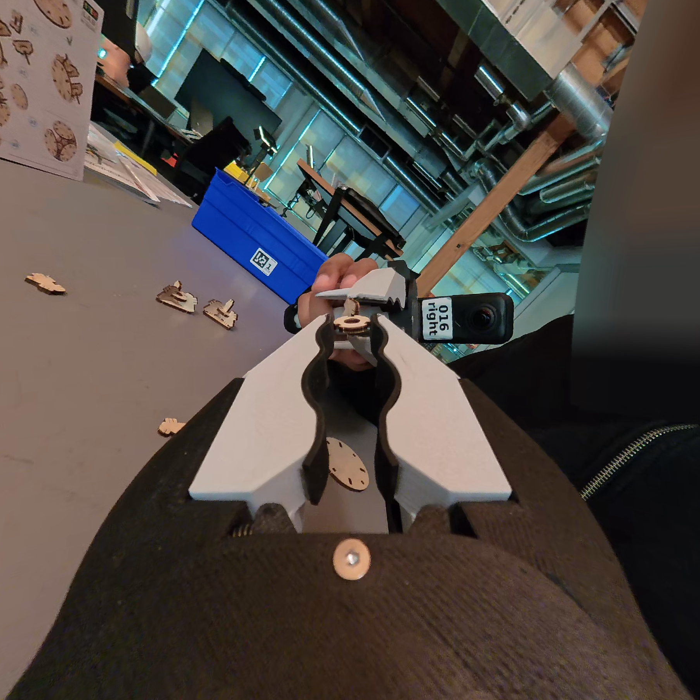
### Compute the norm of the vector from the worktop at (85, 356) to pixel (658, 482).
34.7 centimetres

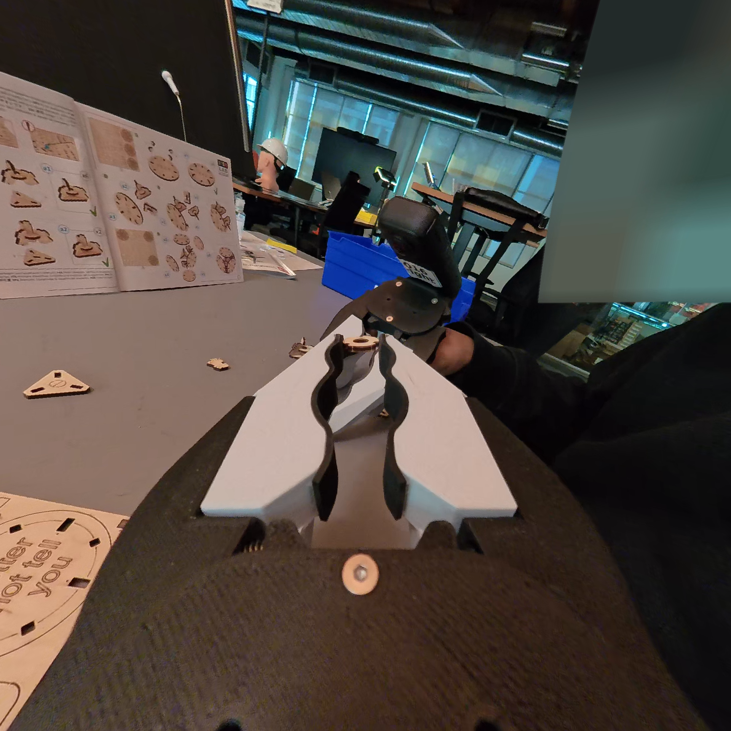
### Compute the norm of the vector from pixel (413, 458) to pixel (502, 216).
181.1 centimetres

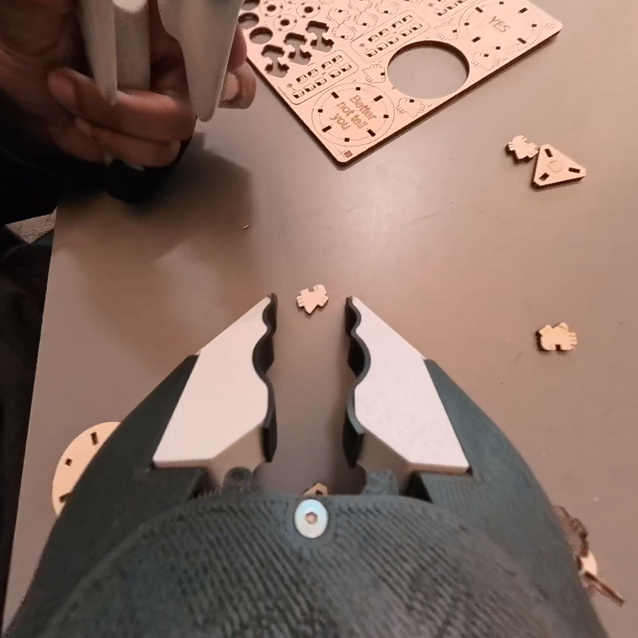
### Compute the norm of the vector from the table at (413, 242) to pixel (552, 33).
18.1 centimetres

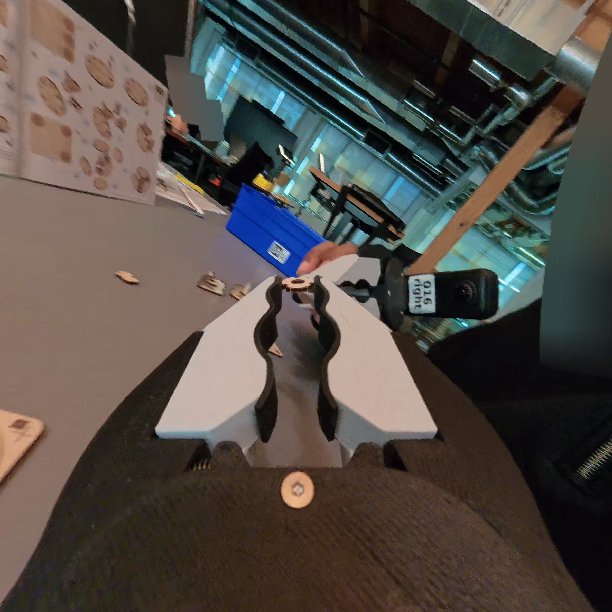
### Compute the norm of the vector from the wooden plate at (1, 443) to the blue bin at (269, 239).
51.9 centimetres

